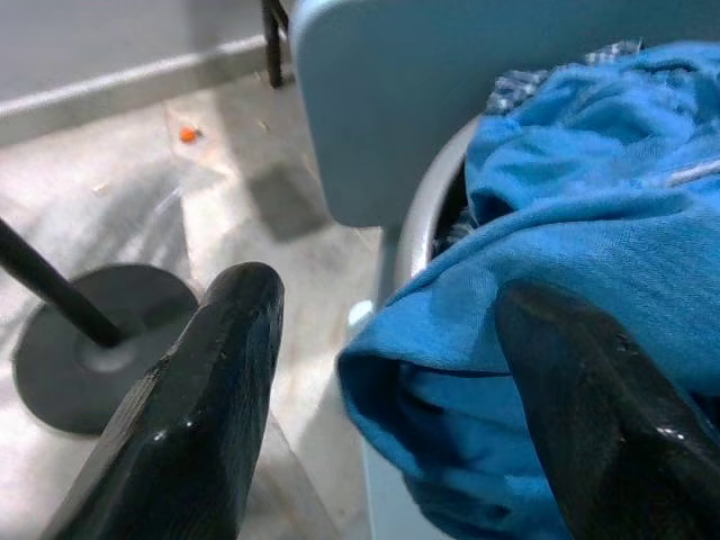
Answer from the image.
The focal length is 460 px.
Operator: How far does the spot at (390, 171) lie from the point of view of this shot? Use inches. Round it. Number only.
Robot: 13
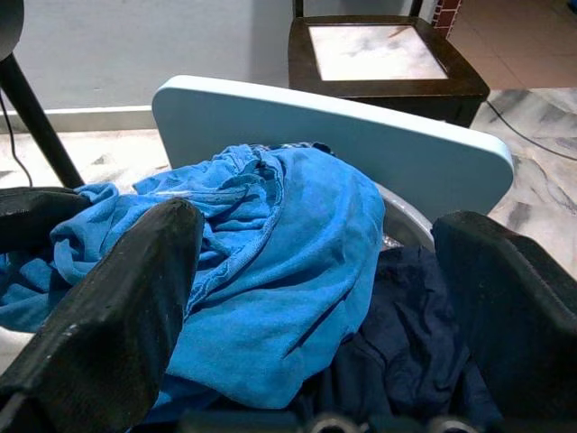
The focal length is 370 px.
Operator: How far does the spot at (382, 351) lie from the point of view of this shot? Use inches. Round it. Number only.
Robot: 10
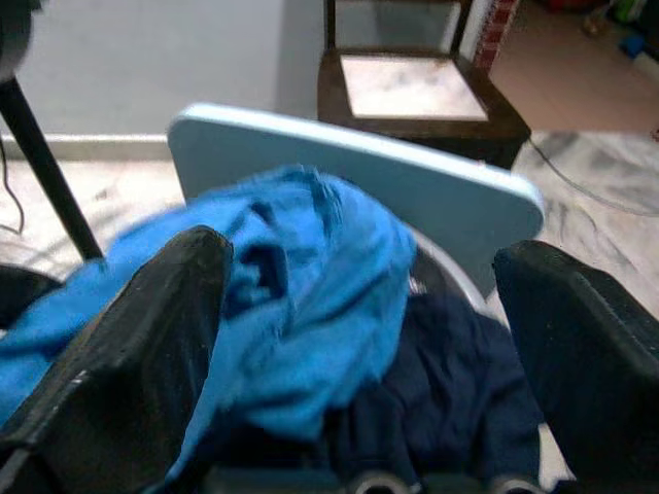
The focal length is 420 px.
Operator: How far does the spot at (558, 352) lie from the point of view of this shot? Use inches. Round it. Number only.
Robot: 3
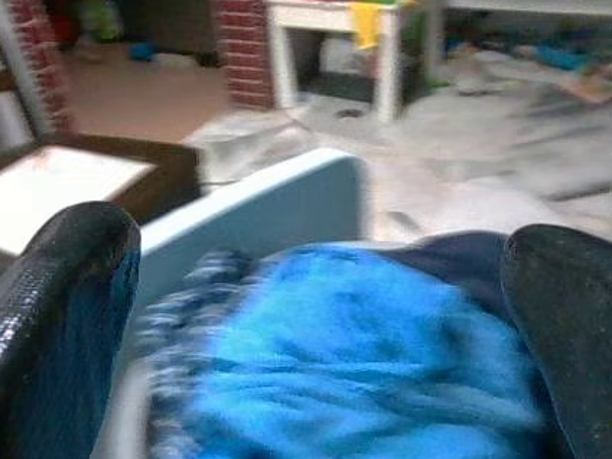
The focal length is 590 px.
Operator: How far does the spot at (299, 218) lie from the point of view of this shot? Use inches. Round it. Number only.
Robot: 22
